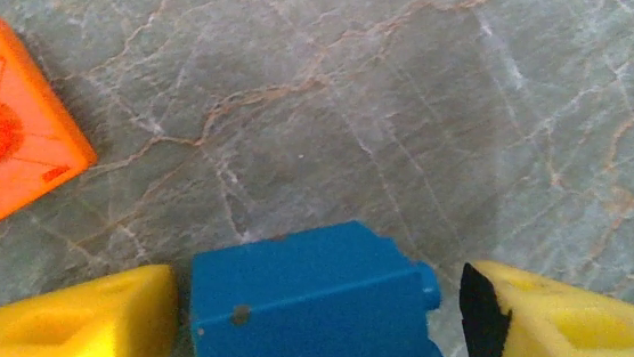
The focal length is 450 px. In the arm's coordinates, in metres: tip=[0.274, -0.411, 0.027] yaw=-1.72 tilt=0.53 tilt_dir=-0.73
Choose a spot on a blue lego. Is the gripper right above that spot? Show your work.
Blue lego: pixel (310, 307)
Where the gripper would land: (315, 285)
Offset right in the image ≈ -0.007 m
Offset up in the image ≈ 0.004 m
Image right, in the arm's axes = (cos(yaw), sin(yaw)) = (cos(-1.72), sin(-1.72)) = (-0.149, -0.989)
Image up, in the arm's axes = (-sin(yaw), cos(yaw)) = (0.989, -0.149)
Move = offset right × image right + offset up × image up = -0.007 × (-0.149, -0.989) + 0.004 × (0.989, -0.149) = (0.005, 0.006) m
Goal = tip + move = (0.274, -0.411) + (0.005, 0.006) = (0.279, -0.405) m
Distance to move = √(0.005² + 0.006²) = 0.008 m
Lined up (within 0.02 m)? 0.008 < 0.02, so yes
